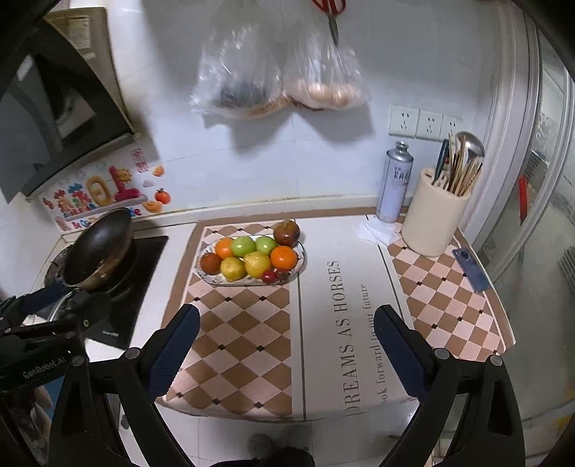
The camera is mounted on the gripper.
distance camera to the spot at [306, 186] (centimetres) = 63.5
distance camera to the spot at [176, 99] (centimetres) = 41.6
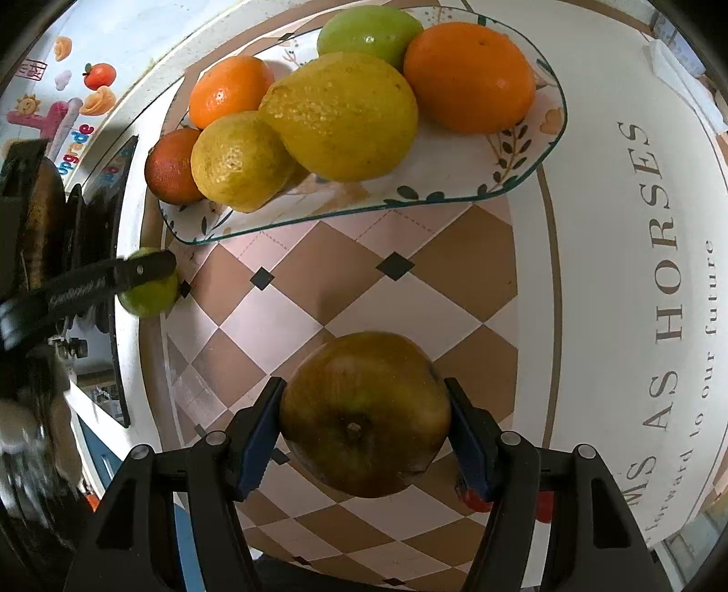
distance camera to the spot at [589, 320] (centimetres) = 10.6
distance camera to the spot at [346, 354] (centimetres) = 9.3
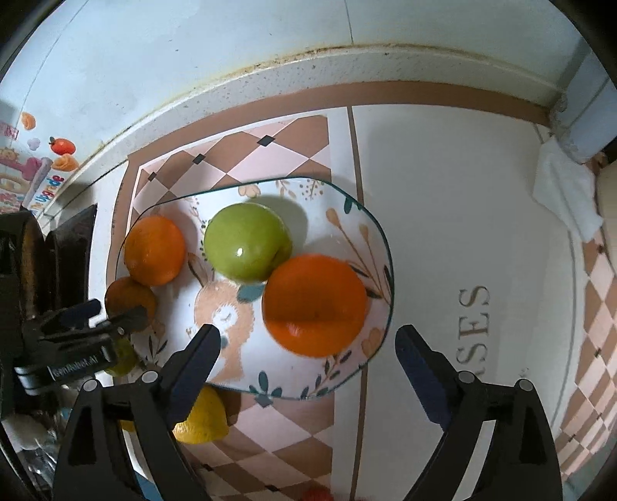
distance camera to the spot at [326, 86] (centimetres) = 19.5
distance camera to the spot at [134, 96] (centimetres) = 16.9
